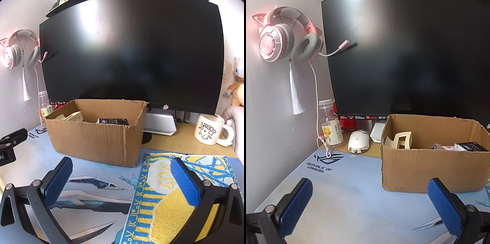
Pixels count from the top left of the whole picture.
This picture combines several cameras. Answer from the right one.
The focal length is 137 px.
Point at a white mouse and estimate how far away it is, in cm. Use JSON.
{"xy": [358, 144], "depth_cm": 38.7}
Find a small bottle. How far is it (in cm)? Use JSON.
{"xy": [331, 129], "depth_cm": 38.0}
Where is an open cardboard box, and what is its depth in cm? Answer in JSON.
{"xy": [436, 169], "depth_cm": 19.8}
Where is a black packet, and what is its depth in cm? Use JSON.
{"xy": [472, 147], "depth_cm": 19.9}
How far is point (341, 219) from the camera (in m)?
0.20
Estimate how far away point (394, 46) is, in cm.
24.6
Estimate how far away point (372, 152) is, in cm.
38.6
